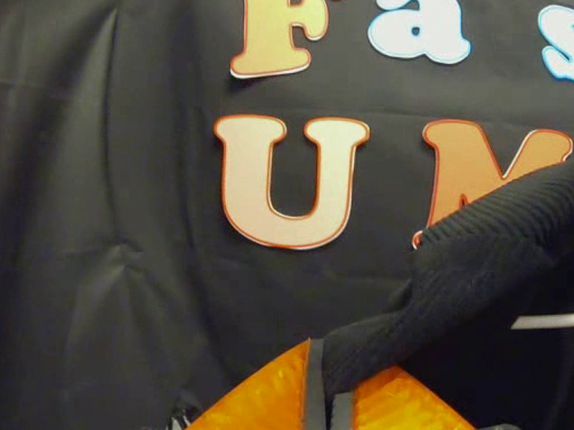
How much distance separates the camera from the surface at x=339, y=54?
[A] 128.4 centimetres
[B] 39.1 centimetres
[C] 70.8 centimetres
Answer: C
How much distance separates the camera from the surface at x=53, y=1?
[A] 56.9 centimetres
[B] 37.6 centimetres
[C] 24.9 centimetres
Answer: A
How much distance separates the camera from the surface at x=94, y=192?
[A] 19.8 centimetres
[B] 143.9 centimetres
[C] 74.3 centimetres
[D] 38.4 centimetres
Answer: C
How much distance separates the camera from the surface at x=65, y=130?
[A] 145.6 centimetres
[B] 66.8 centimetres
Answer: B
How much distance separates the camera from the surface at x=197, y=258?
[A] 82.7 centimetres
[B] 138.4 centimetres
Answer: A
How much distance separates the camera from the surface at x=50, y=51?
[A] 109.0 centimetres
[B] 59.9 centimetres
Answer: B
